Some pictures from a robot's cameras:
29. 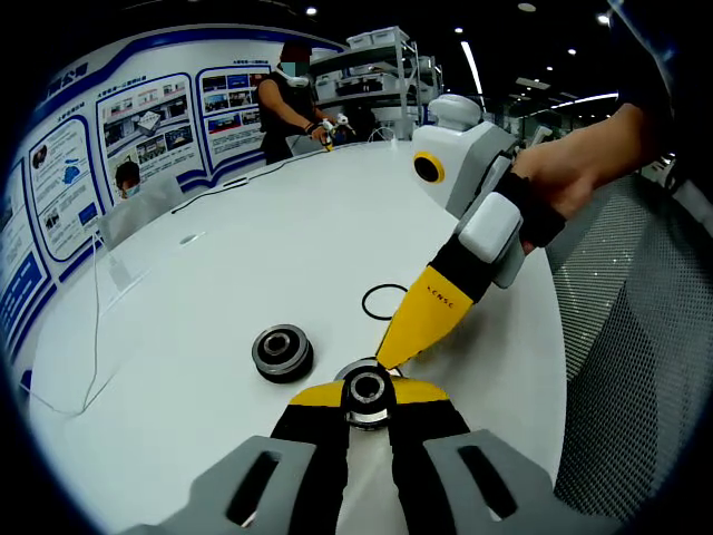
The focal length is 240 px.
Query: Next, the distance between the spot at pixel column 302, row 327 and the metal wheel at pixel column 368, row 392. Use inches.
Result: Approximately 3.6 inches
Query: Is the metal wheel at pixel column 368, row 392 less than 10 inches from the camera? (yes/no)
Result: Yes
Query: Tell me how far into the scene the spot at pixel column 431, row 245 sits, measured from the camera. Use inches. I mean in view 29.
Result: Approximately 10.8 inches
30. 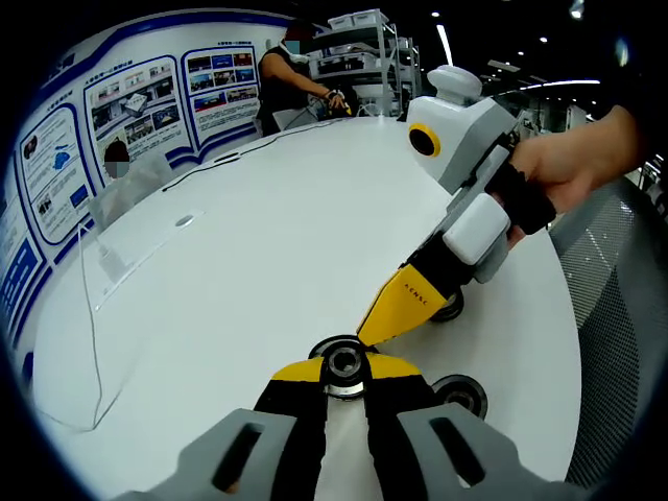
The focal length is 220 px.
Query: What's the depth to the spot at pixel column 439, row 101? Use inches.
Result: Approximately 4.2 inches
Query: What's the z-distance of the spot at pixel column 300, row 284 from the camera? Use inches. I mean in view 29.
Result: Approximately 9.3 inches
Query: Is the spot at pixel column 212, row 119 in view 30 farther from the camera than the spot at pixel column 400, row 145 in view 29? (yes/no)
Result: Yes
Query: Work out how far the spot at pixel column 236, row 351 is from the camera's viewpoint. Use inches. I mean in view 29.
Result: Approximately 6.6 inches
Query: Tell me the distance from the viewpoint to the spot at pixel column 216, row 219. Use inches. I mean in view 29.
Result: Approximately 18.5 inches
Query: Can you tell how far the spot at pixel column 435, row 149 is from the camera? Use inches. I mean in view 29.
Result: Approximately 5.8 inches
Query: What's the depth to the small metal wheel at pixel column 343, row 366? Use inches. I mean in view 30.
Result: Approximately 5.0 inches
